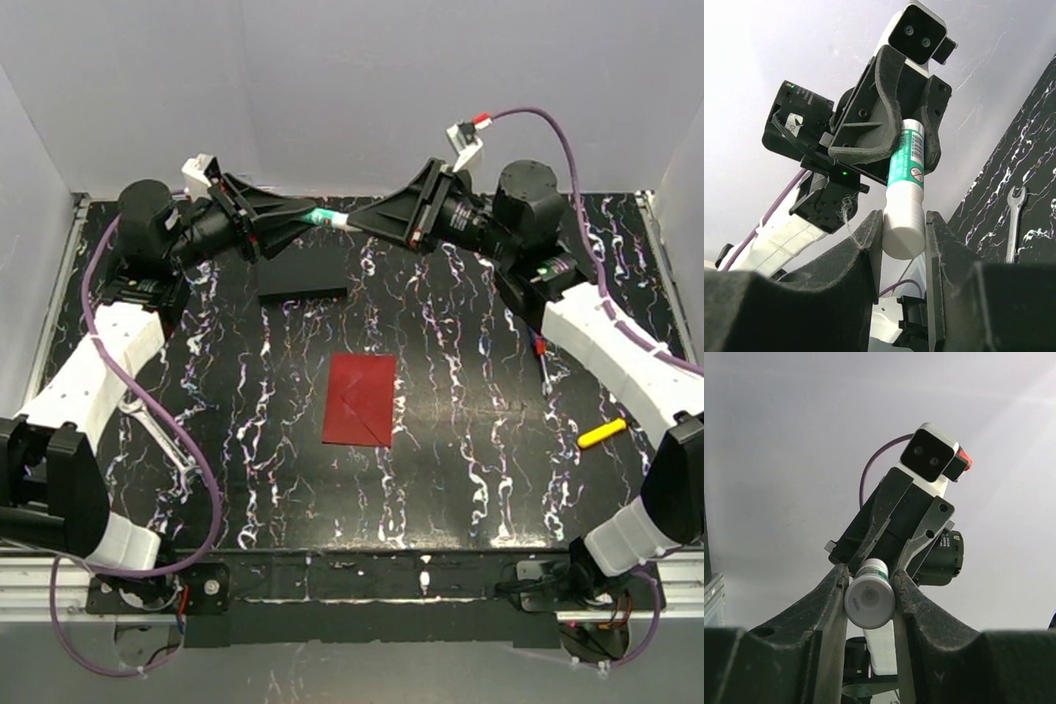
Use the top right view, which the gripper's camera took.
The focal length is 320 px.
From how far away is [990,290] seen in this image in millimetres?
34

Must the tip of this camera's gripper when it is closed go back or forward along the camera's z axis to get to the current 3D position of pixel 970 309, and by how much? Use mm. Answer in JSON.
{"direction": "back", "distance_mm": 106}

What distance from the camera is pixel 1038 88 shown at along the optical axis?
2.169 ft

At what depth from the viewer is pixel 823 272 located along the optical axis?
7.8 cm

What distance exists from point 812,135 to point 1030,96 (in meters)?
0.55

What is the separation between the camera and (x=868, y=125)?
22.4cm

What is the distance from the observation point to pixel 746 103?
687mm

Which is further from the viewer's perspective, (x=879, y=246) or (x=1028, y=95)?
(x=1028, y=95)

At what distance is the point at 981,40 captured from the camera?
671 mm

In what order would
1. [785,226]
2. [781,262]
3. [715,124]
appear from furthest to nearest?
[715,124] → [781,262] → [785,226]

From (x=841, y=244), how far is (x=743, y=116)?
669 millimetres

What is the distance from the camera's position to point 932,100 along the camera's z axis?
257 mm

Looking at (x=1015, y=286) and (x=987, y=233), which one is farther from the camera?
(x=987, y=233)

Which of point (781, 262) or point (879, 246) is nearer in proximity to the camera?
point (879, 246)

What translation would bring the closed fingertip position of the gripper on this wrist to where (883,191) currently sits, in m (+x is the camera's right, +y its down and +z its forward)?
(-0.001, 0.019, 0.657)

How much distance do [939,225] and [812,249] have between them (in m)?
0.78

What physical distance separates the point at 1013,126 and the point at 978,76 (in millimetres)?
140

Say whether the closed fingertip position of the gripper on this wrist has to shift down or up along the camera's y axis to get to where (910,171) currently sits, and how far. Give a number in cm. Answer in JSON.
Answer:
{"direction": "up", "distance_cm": 2.2}

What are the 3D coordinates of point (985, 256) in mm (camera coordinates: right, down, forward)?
(216, 165, 627)

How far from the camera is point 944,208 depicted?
83.5 centimetres

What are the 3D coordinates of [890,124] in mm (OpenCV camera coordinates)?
(7, -31, 190)

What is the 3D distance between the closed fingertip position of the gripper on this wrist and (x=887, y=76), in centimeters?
13.3

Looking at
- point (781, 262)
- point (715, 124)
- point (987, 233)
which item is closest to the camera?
point (781, 262)

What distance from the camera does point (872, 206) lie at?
2.700ft

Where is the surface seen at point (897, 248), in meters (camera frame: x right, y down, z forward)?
(0.008, 0.031, 0.137)

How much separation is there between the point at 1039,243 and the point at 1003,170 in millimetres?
208

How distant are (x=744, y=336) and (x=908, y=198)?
0.11 metres
